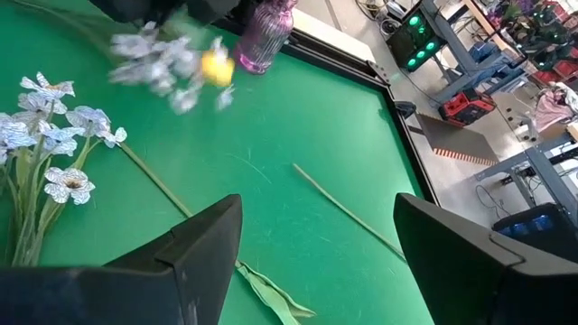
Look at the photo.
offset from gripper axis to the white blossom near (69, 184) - Left 18.7 cm; down 4.4 cm.
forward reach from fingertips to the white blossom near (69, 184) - 11.6 cm.
